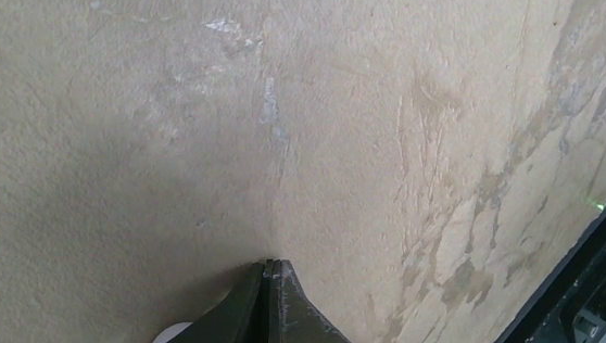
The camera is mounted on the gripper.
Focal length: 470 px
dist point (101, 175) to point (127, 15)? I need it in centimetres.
3.7 cm.
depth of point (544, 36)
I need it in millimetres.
197 mm.
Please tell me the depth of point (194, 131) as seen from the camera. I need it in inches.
4.7 in.
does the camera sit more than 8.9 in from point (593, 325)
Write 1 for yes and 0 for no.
1
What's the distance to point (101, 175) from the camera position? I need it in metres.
0.110 m.
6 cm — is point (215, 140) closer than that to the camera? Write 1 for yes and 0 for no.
0
